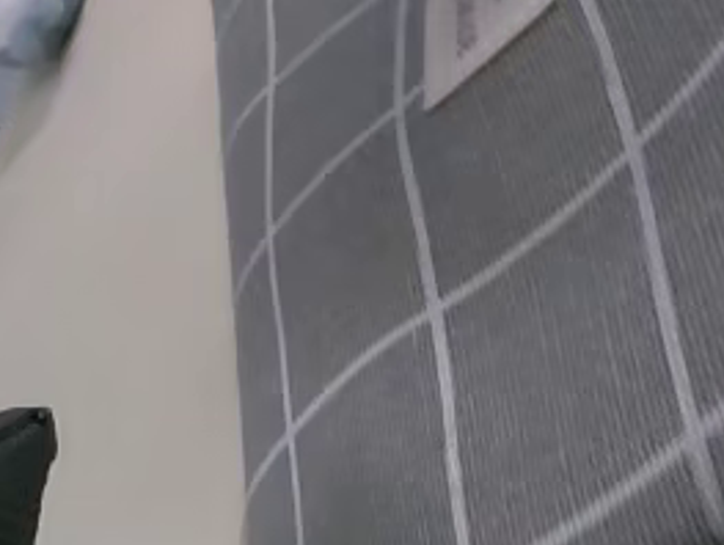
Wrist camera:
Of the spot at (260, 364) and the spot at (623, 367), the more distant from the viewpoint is the spot at (260, 364).
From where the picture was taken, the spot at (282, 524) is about 155 mm away.
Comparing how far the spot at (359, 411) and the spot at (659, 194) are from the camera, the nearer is the spot at (659, 194).
